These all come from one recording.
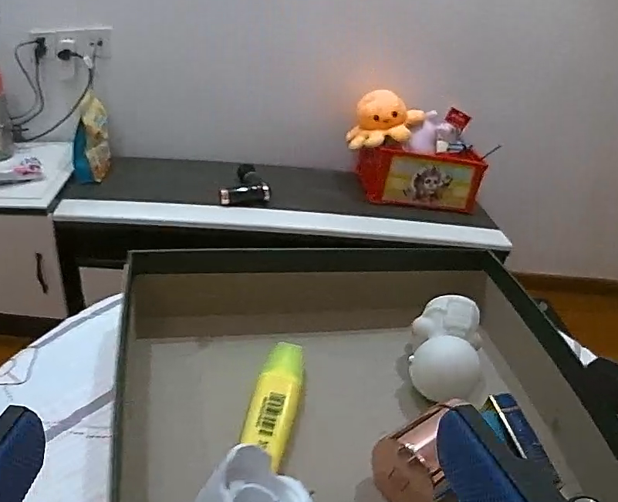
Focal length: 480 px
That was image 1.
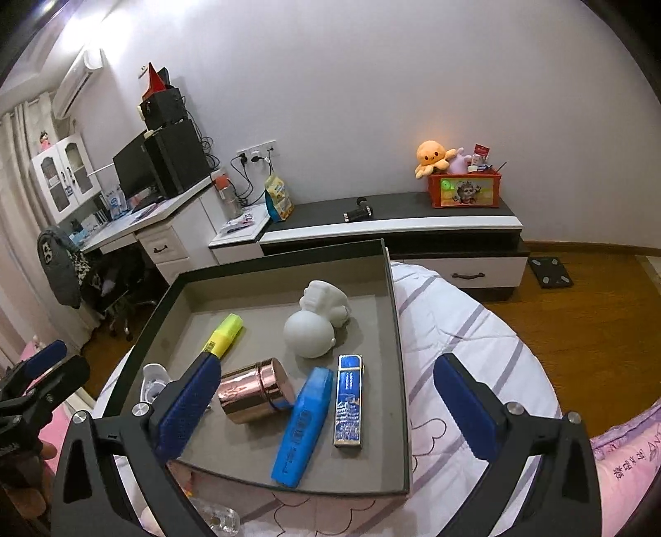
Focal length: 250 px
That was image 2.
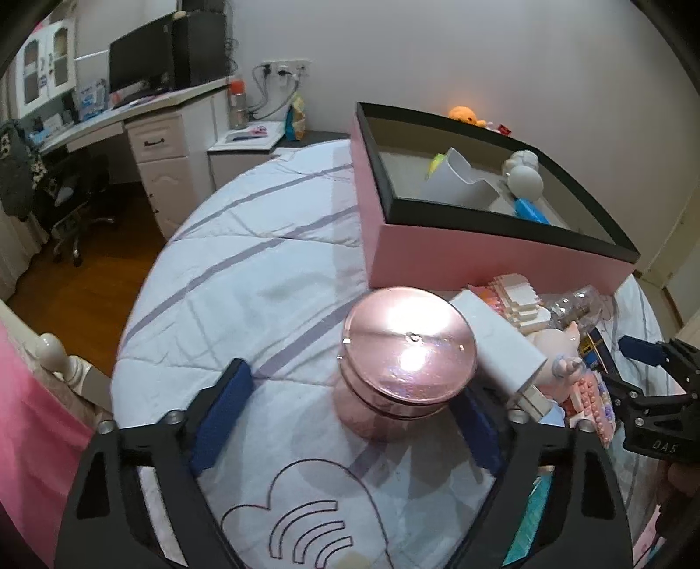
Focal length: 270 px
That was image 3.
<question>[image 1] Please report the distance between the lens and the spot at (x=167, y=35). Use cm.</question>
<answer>115.9 cm.</answer>
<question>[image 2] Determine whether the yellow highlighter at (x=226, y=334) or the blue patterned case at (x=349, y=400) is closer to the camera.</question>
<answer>The blue patterned case.</answer>
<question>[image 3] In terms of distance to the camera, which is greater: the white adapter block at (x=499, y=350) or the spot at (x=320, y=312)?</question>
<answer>The spot at (x=320, y=312).</answer>
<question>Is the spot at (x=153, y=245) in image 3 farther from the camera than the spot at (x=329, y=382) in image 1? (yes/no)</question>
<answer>Yes.</answer>
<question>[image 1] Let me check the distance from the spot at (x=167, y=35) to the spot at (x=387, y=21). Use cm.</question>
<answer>60.9 cm.</answer>
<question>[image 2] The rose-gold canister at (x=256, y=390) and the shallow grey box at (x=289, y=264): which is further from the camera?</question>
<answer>The shallow grey box.</answer>
